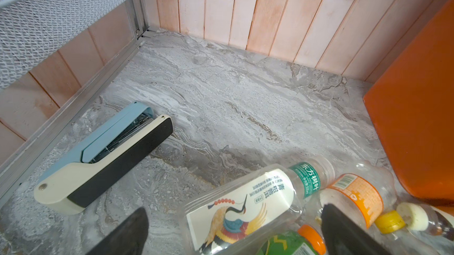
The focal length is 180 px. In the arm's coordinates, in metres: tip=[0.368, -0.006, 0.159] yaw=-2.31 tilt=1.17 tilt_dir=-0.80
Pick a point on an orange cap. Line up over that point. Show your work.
Orange cap: pixel (313, 239)
Going straight down, the gripper lands at: (218, 241)
Offset right in the image ~ 0.102 m
Offset up in the image ~ 0.004 m
Image right, in the arm's axes = (cos(yaw), sin(yaw)) = (cos(-2.31), sin(-2.31)) = (-0.674, -0.739)
Image up, in the arm's axes = (-sin(yaw), cos(yaw)) = (0.739, -0.674)
Move = offset right * image right + offset up * image up = 0.102 * (-0.674, -0.739) + 0.004 * (0.739, -0.674) = (-0.066, -0.078) m
New position = tip + move = (0.368, -0.006) + (-0.066, -0.078) = (0.302, -0.084) m
Distance to move = sqrt((-0.066)**2 + (-0.078)**2) = 0.102 m
Already lined up (within 0.02 m)? 0.102 >= 0.02, so no
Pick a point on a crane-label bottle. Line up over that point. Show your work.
Crane-label bottle: pixel (241, 206)
Going straight down, the gripper lands at: (218, 241)
Offset right in the image ~ 0.021 m
Offset up in the image ~ 0.027 m
Image right, in the arm's axes = (cos(yaw), sin(yaw)) = (cos(-2.31), sin(-2.31)) = (-0.674, -0.739)
Image up, in the arm's axes = (-sin(yaw), cos(yaw)) = (0.739, -0.674)
Move = offset right * image right + offset up * image up = 0.021 * (-0.674, -0.739) + 0.027 * (0.739, -0.674) = (0.006, -0.034) m
New position = tip + move = (0.368, -0.006) + (0.006, -0.034) = (0.374, -0.040) m
Distance to move = sqrt(0.006**2 + (-0.034)**2) = 0.035 m
Already lined up (within 0.02 m)? 0.035 >= 0.02, so no
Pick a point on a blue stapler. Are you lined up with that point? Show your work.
Blue stapler: pixel (102, 156)
Going straight down, the gripper lands at: (218, 241)
Offset right in the image ~ -0.143 m
Offset up in the image ~ 0.082 m
Image right, in the arm's axes = (cos(yaw), sin(yaw)) = (cos(-2.31), sin(-2.31)) = (-0.674, -0.739)
Image up, in the arm's axes = (-sin(yaw), cos(yaw)) = (0.739, -0.674)
Move = offset right * image right + offset up * image up = -0.143 * (-0.674, -0.739) + 0.082 * (0.739, -0.674) = (0.157, 0.050) m
New position = tip + move = (0.368, -0.006) + (0.157, 0.050) = (0.525, 0.044) m
Distance to move = sqrt(0.157**2 + 0.050**2) = 0.165 m
Lined up (within 0.02 m)? 0.165 >= 0.02, so no
